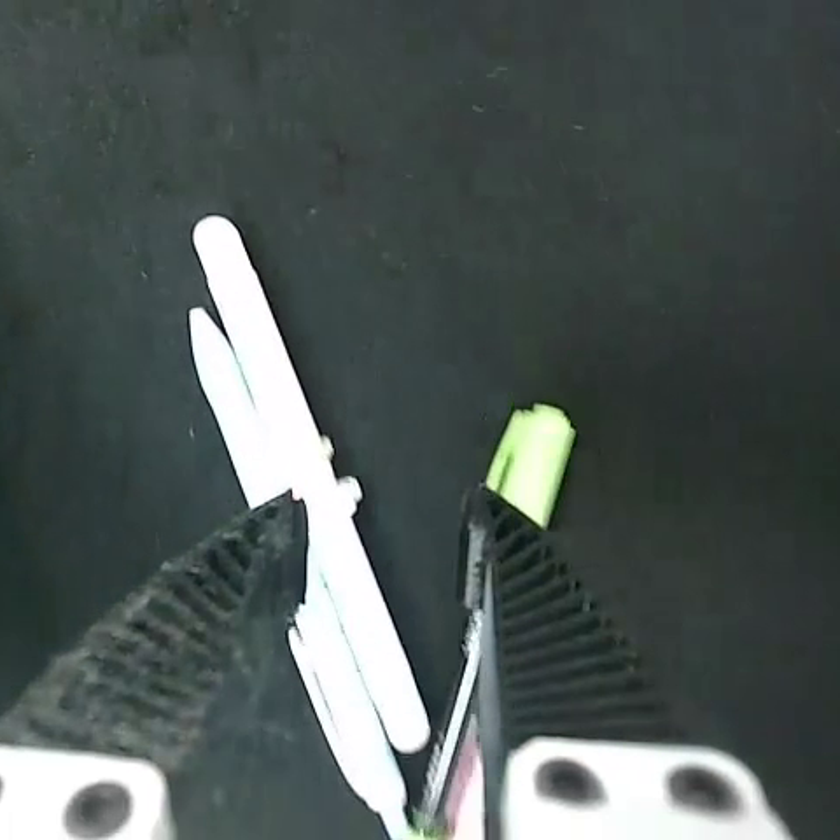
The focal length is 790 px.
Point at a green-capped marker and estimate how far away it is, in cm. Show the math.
Pixel: (531, 459)
Opposite edges: (495, 450), (564, 470)
Apparent size = √((564 − 495)² + (470 − 450)²) = 72 px
True size ≈ 1.8 cm
Depth = focal length × true size ÷ apparent size = 790 × 1.8 ÷ 72 = 19.8 cm
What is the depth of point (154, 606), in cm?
10.4
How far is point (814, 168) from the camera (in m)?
0.203
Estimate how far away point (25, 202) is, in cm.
20.7
